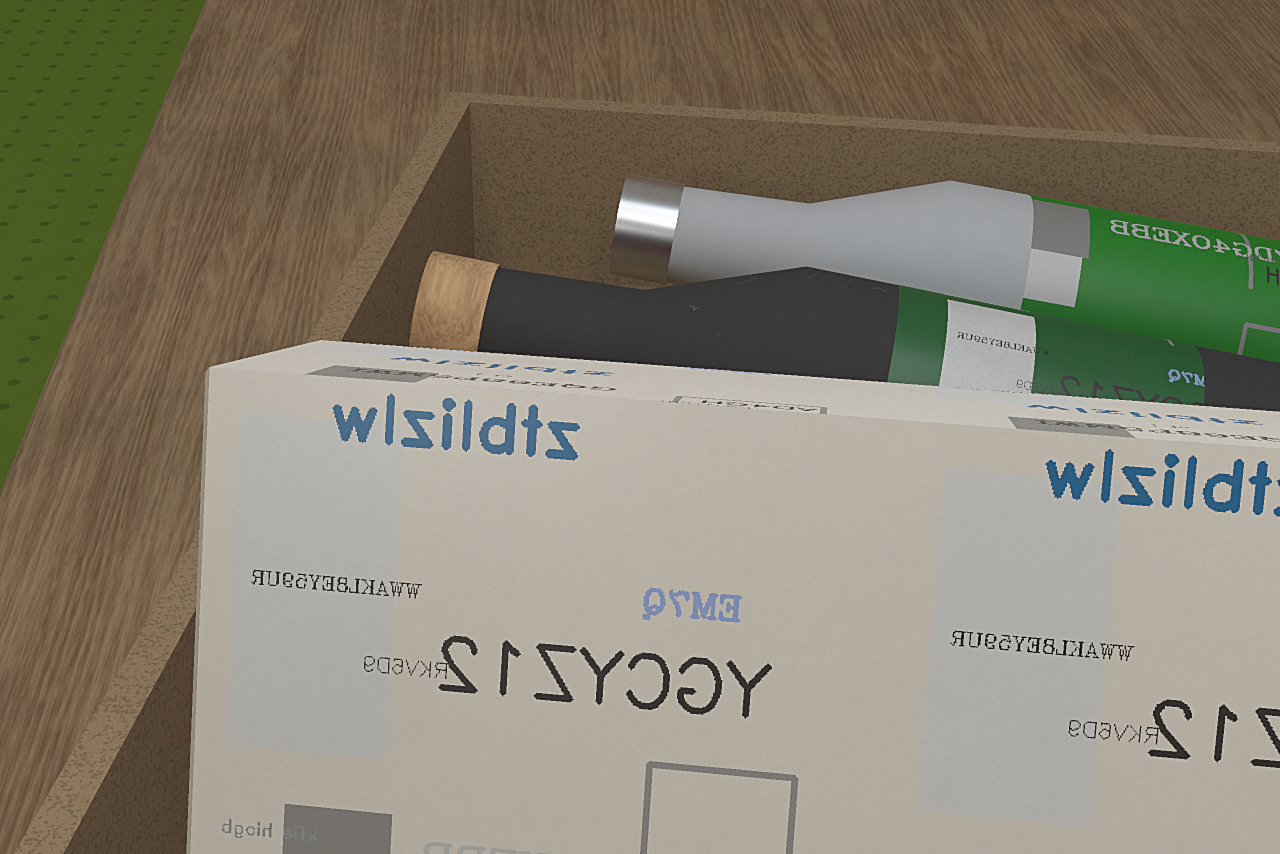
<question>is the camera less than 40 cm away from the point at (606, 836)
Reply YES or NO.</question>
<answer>YES</answer>
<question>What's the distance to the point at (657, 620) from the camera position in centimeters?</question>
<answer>25.3 cm</answer>
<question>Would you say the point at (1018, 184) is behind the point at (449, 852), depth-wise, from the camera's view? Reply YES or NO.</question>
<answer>YES</answer>
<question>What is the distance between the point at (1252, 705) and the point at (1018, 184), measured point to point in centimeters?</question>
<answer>41.6 cm</answer>
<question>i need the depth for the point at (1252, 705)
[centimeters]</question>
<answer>24.6 cm</answer>
